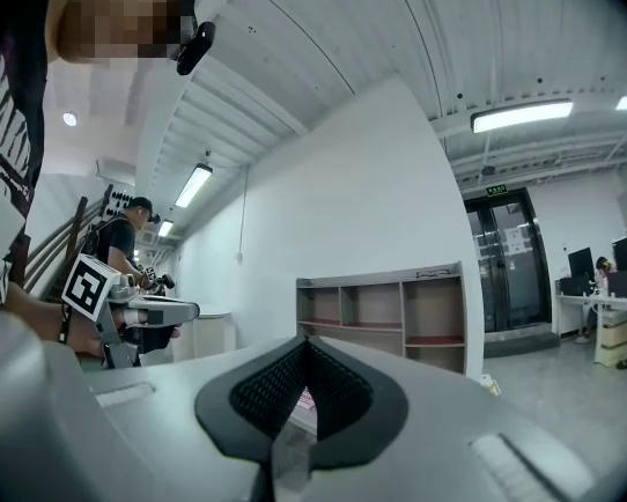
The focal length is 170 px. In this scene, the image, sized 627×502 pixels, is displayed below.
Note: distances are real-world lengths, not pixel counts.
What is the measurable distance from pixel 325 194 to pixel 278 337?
1145 mm

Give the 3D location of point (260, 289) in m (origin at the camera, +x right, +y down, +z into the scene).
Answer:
(-0.474, 0.349, 1.514)

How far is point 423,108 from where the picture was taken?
4.187 ft

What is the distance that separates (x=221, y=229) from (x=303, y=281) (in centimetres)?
182.3

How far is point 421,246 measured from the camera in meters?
0.769

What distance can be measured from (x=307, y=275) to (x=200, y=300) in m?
2.355

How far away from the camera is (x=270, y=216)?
1.596 m

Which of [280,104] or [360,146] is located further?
[280,104]

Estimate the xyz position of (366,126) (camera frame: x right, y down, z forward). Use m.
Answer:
(0.379, -0.895, 1.077)

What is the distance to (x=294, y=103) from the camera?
1.329 m

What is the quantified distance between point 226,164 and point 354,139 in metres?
1.825

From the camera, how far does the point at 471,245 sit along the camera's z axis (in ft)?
2.055

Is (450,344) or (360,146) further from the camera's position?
(360,146)

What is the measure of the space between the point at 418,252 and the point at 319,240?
620 mm

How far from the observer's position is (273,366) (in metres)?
0.076

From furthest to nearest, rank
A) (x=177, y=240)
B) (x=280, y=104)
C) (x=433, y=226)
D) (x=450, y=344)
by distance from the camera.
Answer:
(x=177, y=240) → (x=280, y=104) → (x=433, y=226) → (x=450, y=344)

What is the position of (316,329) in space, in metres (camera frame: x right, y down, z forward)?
(0.019, 0.504, 1.067)

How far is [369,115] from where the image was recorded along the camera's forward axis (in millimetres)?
1071

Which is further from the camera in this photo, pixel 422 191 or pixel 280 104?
pixel 280 104

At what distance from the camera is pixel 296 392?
0.296ft

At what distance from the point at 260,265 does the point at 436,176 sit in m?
1.478

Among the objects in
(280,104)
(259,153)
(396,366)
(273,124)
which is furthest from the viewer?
(259,153)

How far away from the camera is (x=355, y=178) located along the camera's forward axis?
3.512 ft
